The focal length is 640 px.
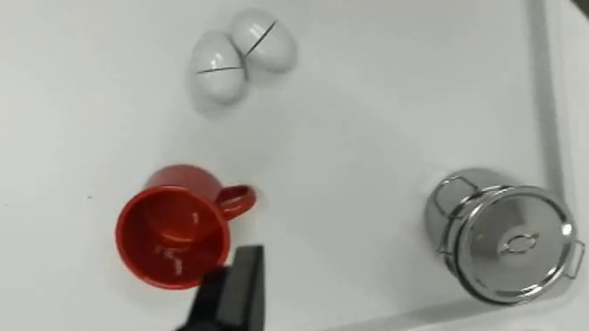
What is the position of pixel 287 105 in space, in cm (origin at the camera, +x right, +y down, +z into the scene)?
(-0.6, -5.3, 56.6)

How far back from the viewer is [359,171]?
0.581 meters

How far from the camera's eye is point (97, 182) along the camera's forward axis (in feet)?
1.923

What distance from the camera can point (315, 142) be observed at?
57.5 centimetres

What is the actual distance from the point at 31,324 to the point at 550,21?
1.795 feet

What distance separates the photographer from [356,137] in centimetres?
57.3

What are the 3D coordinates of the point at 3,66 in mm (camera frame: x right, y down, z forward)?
(-246, -84, 558)

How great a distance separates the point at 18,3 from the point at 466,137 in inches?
15.69

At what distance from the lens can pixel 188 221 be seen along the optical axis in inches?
22.98

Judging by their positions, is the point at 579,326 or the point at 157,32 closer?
the point at 157,32

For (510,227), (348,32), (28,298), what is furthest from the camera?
(28,298)

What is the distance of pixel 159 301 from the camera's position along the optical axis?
2.028ft

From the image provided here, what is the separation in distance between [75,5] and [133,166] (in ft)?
0.470

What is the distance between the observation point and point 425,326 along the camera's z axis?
58.2 centimetres

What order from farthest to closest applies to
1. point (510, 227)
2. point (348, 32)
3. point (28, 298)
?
point (28, 298) > point (348, 32) > point (510, 227)

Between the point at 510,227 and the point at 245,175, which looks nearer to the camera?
the point at 510,227

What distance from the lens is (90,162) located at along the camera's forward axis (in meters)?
0.580

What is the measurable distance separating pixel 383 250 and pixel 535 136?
172 millimetres

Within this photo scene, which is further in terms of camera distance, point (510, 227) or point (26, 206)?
point (26, 206)

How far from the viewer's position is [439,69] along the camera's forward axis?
55.8 cm

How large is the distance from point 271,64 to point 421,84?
0.134 meters

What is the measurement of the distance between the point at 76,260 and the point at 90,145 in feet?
0.375

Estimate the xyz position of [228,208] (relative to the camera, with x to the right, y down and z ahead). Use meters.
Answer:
(-0.054, 0.035, 0.521)
